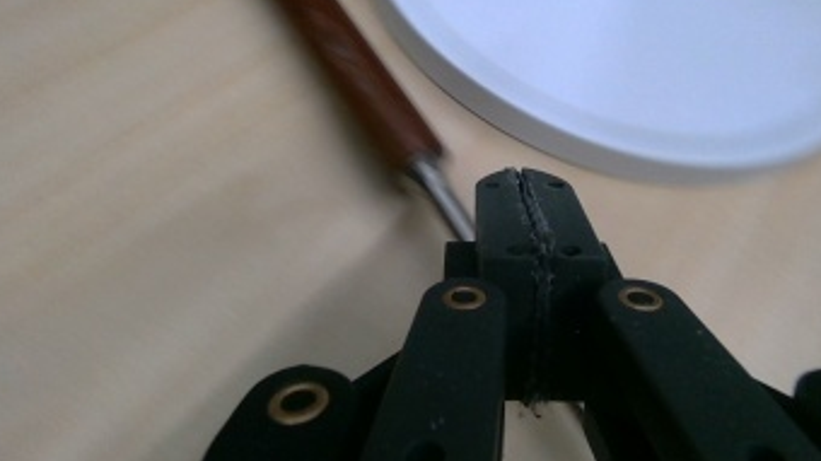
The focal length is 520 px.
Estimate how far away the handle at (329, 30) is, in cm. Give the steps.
Physical span ≈ 1.4 cm
Edge pixels: (311, 44), (348, 17)
Apparent span = sqrt((348 - 311)^2 + (44 - 17)^2) = 46 px
Depth = focal length * physical span / apparent span = 520 * 1.4 / 46 = 15.8 cm
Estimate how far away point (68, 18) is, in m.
0.160
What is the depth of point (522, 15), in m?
0.181
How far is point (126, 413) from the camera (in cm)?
11.0
